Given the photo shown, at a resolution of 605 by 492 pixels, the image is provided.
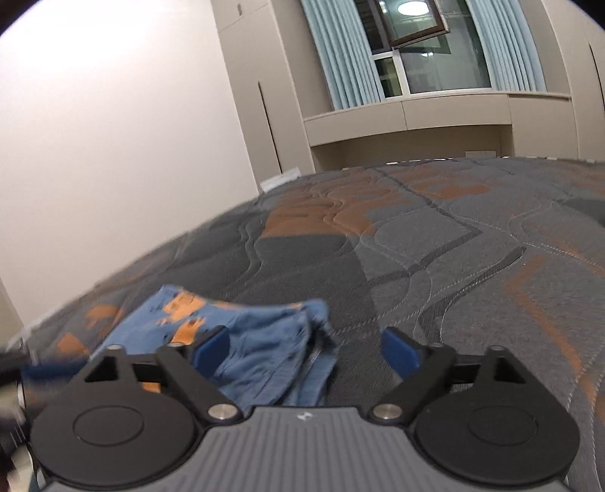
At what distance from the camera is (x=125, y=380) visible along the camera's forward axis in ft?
0.211

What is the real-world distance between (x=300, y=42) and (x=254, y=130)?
0.818 meters

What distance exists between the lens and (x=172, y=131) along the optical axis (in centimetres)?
152.8

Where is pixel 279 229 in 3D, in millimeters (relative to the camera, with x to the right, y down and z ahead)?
(-57, -71, 611)

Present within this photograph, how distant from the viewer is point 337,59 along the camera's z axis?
1793 millimetres

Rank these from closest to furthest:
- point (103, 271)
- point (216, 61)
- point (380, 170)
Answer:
point (380, 170), point (103, 271), point (216, 61)

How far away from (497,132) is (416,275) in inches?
74.09

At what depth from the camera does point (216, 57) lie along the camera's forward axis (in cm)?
169.3

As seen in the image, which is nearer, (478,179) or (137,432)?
(137,432)

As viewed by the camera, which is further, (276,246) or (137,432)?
(276,246)

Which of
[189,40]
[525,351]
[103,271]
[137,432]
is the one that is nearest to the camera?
[137,432]

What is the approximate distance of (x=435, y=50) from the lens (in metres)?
1.709

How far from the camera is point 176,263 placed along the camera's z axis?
580 millimetres

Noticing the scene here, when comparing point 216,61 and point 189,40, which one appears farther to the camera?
point 216,61

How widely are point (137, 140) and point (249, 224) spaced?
4.059 feet

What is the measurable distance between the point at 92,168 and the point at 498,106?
7.501 ft

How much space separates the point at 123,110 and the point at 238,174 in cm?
101.1

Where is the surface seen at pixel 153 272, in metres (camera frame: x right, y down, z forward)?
(-0.337, 0.023, 0.559)

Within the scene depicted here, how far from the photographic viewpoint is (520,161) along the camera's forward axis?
804 millimetres

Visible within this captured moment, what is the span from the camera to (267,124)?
1.887 m

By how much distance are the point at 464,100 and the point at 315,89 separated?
3.750ft

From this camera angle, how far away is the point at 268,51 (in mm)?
1589

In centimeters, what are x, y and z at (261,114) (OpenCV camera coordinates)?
(-32.8, -109.6, 187.3)
